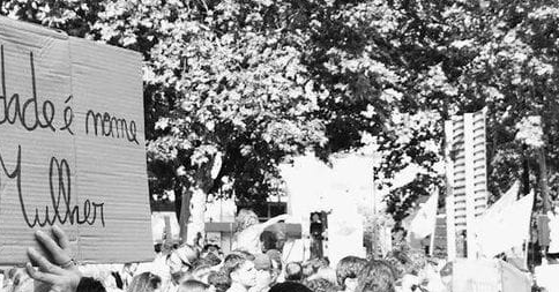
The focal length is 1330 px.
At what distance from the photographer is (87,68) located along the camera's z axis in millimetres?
4981

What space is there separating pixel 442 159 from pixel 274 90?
8.87m

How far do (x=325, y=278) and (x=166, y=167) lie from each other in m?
20.8

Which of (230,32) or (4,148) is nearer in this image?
(4,148)

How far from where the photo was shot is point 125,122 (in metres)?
5.15

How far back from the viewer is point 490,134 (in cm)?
3930

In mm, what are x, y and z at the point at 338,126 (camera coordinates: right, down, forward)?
(1573, -520, 35476)

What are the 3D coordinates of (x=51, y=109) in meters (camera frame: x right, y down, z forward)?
(-0.82, -0.13, 4.77)

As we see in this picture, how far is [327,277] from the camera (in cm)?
1324

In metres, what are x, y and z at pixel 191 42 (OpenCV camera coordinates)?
(-2.07, -2.43, 31.19)

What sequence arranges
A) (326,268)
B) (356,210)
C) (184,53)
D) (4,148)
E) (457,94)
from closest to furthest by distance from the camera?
(4,148), (326,268), (356,210), (184,53), (457,94)

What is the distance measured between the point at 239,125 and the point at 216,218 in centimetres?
2527

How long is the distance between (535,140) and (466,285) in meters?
29.3

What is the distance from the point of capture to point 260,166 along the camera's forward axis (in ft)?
115

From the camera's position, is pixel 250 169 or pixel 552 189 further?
pixel 552 189

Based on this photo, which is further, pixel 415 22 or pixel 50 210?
pixel 415 22

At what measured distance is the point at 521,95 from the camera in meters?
37.8

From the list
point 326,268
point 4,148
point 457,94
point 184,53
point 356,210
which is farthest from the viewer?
point 457,94

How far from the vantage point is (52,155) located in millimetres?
4809

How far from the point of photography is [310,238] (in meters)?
28.5

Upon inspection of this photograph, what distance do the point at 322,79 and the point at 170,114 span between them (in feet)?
14.2

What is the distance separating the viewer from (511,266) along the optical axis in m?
7.82

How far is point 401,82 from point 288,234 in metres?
8.99
